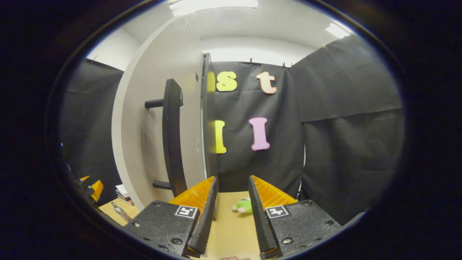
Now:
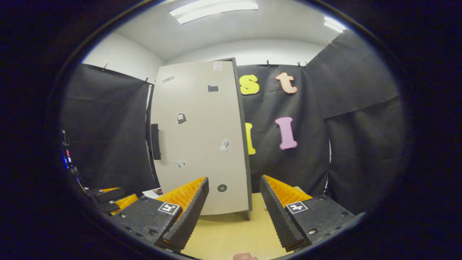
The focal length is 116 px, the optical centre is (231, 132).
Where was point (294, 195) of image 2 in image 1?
on the gripper
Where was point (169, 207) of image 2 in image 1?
on the gripper
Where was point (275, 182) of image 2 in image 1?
on the gripper
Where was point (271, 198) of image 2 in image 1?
on the gripper
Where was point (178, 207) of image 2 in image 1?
on the gripper
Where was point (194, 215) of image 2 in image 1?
on the gripper
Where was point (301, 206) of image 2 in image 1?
on the gripper
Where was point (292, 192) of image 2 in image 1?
on the gripper
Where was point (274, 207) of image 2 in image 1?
on the gripper
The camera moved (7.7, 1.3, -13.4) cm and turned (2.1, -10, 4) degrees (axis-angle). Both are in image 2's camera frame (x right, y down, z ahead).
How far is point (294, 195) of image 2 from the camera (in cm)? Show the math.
In image 1: it moves with the camera, so can't triangulate
Depth by eye: about 7.3 cm
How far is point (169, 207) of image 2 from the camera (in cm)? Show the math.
In image 1: it moves with the camera, so can't triangulate
Depth by eye: about 5.2 cm
